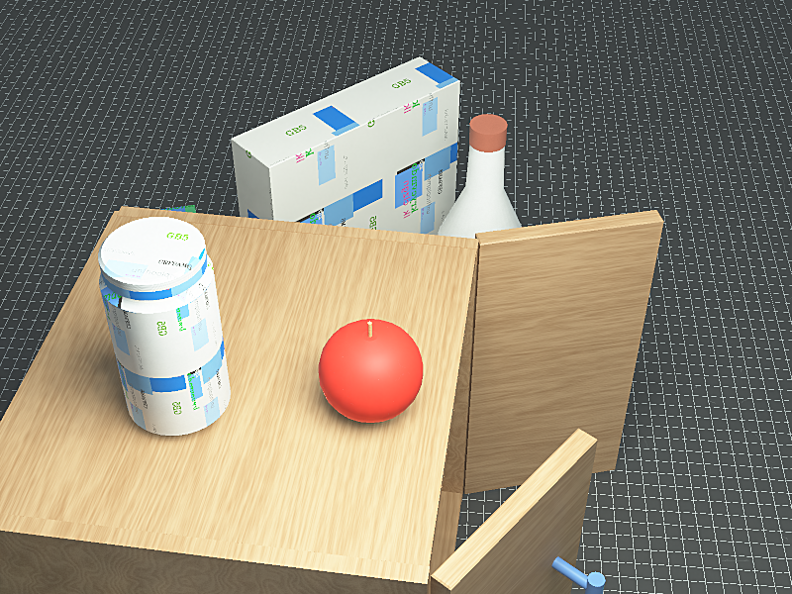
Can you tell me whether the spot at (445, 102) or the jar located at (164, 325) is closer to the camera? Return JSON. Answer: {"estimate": "jar located at (164, 325)"}
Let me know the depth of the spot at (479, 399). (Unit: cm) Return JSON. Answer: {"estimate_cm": 93.7}
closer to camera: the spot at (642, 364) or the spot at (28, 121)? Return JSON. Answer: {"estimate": "spot at (642, 364)"}
